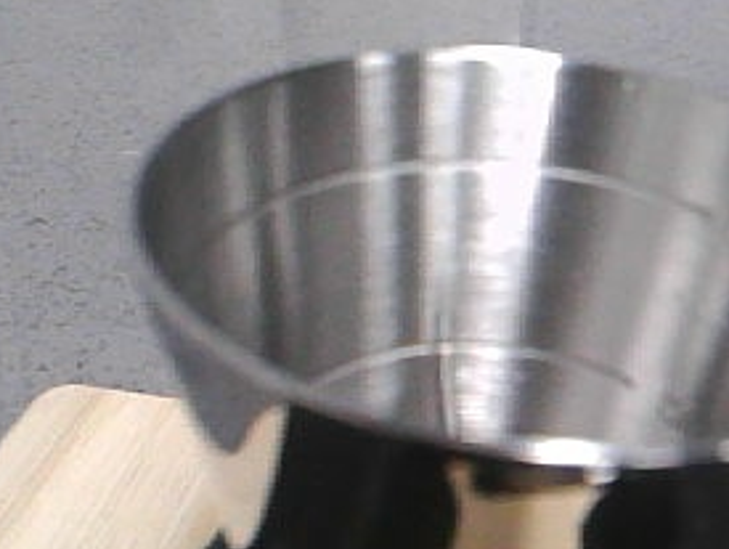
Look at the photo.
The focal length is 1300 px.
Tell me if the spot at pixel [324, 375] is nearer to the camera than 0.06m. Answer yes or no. no
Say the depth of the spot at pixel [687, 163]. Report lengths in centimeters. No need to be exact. 12cm
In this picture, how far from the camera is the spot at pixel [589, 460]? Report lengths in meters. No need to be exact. 0.07m
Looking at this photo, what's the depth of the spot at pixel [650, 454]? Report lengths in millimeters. 68mm
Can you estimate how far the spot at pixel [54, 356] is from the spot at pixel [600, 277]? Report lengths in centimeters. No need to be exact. 28cm
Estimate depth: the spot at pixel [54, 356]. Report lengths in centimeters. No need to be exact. 39cm
